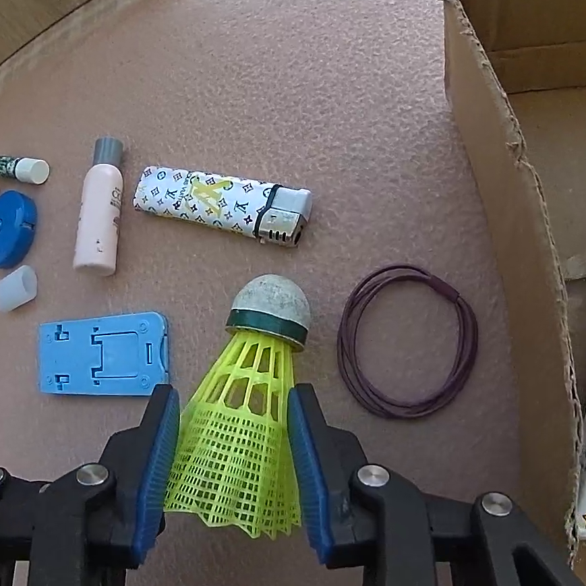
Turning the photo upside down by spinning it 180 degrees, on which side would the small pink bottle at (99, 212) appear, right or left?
right

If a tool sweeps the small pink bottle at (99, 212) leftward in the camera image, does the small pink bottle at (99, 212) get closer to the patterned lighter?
no

